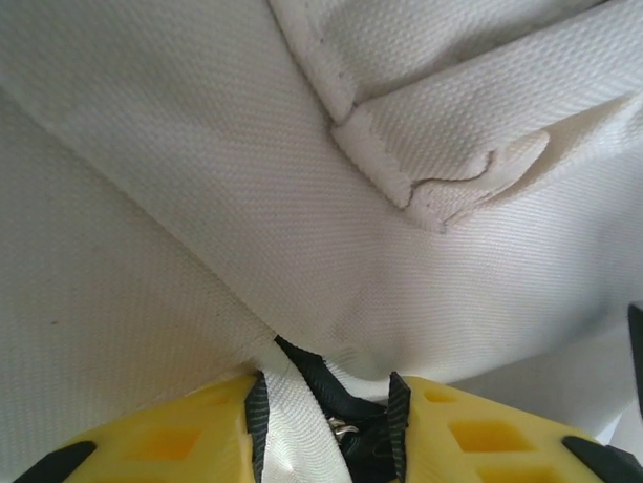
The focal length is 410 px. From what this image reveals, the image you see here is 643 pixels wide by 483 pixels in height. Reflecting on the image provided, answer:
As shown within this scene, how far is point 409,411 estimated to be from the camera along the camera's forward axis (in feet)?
0.245

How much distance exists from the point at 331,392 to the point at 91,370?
0.052 metres

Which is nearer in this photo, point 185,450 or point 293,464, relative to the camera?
point 185,450

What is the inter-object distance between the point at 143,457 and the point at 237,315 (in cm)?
3.0

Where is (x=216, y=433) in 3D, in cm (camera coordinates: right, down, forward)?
(-1.7, 3.1, 6.6)

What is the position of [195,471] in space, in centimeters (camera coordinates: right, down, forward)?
(-1.7, 3.2, 5.6)

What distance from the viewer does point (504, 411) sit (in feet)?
0.234

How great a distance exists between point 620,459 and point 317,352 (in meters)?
0.053

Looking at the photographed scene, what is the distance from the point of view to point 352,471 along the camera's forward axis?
11.4 cm

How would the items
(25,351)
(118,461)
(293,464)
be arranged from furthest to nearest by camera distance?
(293,464)
(25,351)
(118,461)

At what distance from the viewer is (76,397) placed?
86 millimetres

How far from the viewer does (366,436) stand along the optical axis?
0.109 metres

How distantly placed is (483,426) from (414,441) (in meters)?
0.012

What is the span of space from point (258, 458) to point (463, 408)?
0.042m

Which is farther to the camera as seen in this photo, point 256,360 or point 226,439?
point 256,360

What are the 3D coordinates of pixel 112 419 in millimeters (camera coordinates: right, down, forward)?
(-45, 39, 89)

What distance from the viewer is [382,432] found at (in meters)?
0.112

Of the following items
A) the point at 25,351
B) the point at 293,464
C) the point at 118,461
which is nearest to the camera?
the point at 118,461

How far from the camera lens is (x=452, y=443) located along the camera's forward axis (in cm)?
6.3

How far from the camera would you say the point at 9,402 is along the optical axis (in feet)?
0.266

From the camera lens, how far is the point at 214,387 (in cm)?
8.3

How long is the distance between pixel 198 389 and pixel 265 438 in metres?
0.019

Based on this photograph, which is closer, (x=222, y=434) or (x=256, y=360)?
(x=222, y=434)
